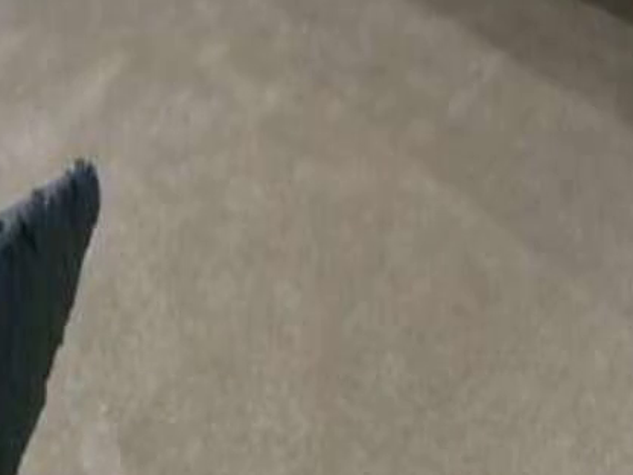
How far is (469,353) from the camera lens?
947mm

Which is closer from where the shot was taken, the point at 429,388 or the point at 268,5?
the point at 429,388

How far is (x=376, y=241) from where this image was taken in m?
1.090

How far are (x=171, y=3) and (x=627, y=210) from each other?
1.011 m

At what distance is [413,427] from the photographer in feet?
2.927

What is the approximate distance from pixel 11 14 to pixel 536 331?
1295mm

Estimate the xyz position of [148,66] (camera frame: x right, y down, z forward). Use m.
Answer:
(-0.332, -0.255, 1.465)

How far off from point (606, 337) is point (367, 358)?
0.304 meters

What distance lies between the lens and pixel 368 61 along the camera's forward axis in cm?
138.1

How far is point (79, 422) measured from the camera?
958mm

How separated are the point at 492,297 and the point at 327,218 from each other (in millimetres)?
270

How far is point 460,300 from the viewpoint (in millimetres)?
1001

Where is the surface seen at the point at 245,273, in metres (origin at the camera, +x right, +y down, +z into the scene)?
(-0.103, 0.037, 1.084)

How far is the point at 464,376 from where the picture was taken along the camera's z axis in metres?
0.925

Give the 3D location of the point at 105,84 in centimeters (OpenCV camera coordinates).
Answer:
(-40.9, -22.5, 144.4)

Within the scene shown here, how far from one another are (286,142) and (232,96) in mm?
164

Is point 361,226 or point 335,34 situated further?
point 335,34

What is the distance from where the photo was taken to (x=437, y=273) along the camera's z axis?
1038 mm

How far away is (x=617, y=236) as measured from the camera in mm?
1036

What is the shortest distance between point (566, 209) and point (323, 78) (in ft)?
1.629

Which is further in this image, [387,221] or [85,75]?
[85,75]
